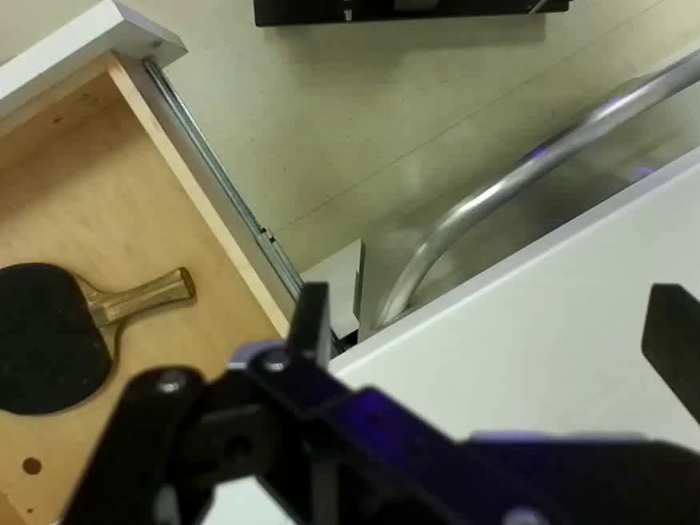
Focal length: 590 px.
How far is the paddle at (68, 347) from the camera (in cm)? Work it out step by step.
Physical size ≈ 14.2 cm
Opposite edges: (67, 409), (71, 271)
Size in pixels = √((71 − 67)² + (409 − 271)²) = 138 px
Distance from the camera = focal length × physical size / size in pixels = 590 × 14.2 / 138 = 60.7 cm
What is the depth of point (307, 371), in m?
0.11
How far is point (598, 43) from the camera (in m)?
1.25
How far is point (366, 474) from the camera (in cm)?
8.5
